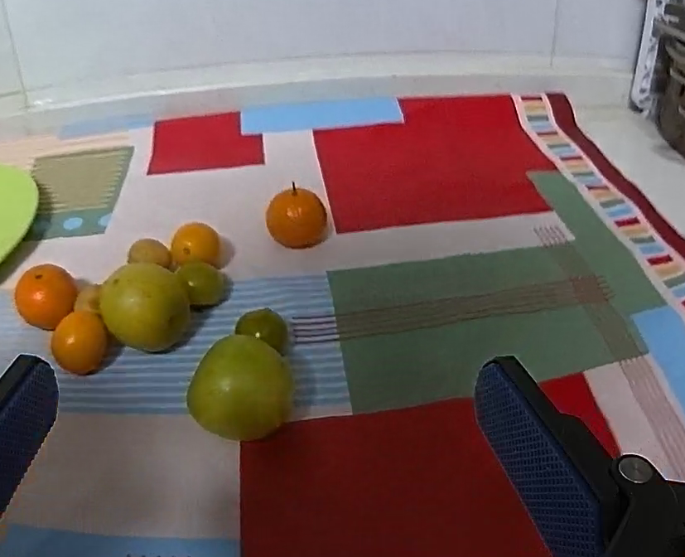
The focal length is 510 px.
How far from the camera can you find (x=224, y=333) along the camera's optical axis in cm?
28.7

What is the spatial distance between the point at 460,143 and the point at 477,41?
0.455 ft

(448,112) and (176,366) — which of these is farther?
(448,112)

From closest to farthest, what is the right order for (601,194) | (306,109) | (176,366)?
(176,366), (601,194), (306,109)

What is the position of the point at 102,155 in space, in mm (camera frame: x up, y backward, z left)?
(113, -433, 225)

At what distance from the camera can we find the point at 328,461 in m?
0.231

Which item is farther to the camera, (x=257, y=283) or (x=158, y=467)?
(x=257, y=283)

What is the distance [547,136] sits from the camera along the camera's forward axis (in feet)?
1.556

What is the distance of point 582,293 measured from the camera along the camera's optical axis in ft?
1.034

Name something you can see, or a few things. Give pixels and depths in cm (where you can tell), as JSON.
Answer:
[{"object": "green apple", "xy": [240, 387], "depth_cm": 21.4}, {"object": "small green fruit", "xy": [261, 329]}, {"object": "big yellow-green fruit", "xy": [145, 306], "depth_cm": 24.9}]

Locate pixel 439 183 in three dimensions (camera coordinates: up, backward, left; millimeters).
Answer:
(76, -409, -80)

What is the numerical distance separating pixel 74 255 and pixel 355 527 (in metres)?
0.267

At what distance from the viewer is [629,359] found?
0.273 metres

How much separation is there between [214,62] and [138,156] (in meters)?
0.123

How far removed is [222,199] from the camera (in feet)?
1.281

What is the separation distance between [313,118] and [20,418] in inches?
16.94

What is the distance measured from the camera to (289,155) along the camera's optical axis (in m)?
0.441

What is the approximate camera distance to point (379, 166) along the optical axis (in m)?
0.425
